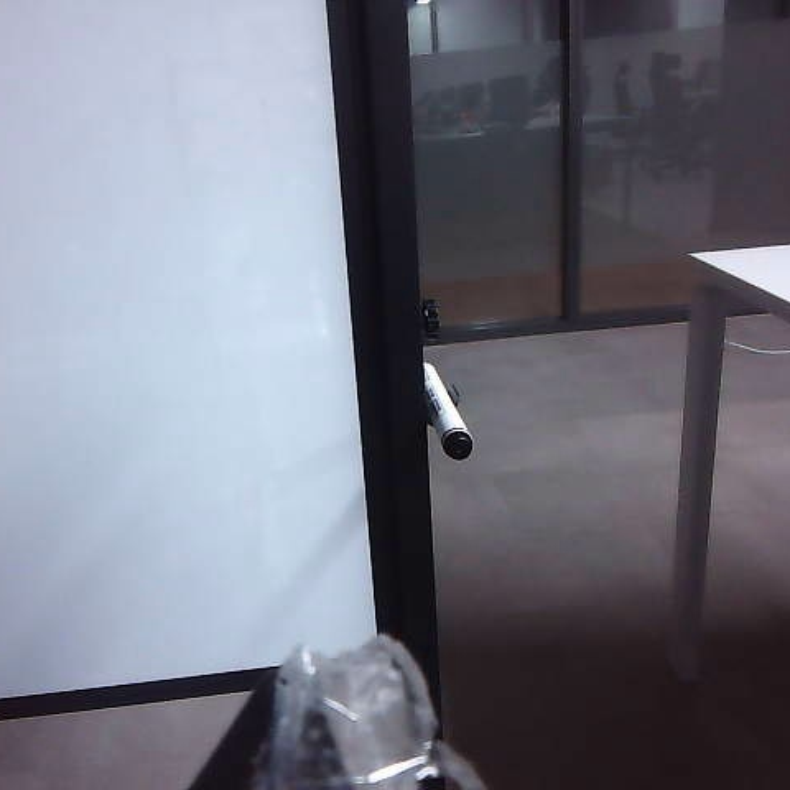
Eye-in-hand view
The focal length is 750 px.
If I wanted my jaws lined up with the post at (382, 329), how far would I slide sideways (m)?
It comes to 0.016 meters right.
Report the distance the marker pen at (446, 413) lies ahead of the fingertips along the gripper's heading. Measure in m.
It's 0.287 meters.
Lateral shift needed to align the end effector with the marker pen at (446, 413) (m)?
Looks like 0.052 meters right.
